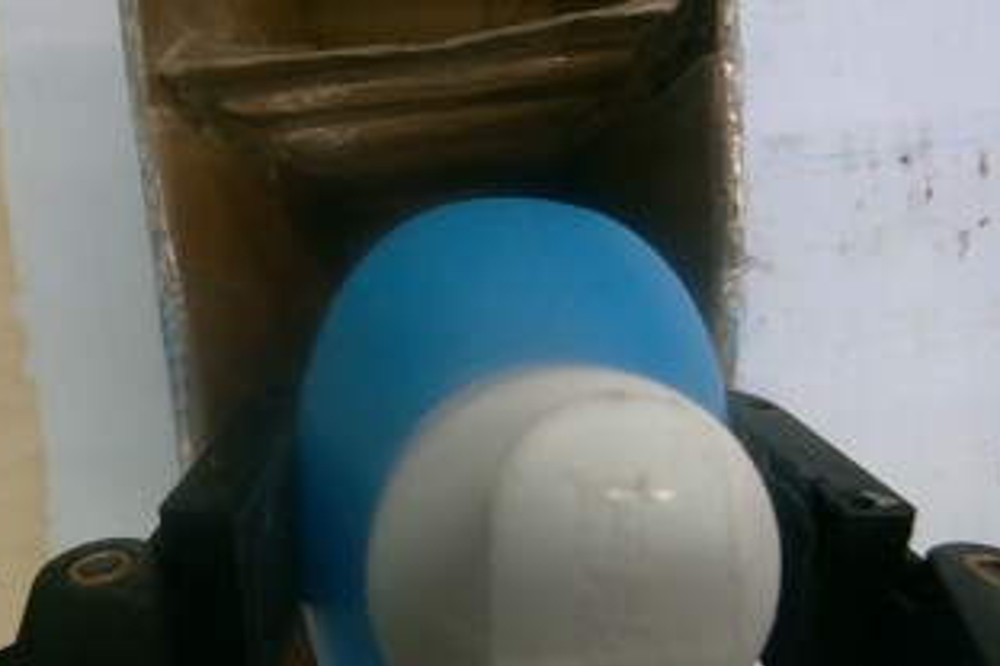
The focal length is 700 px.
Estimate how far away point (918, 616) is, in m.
0.070
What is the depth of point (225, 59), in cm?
12.8
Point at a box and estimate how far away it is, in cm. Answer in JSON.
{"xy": [341, 113], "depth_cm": 16.8}
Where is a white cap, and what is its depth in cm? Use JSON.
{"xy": [572, 568], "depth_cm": 5.8}
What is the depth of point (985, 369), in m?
0.290
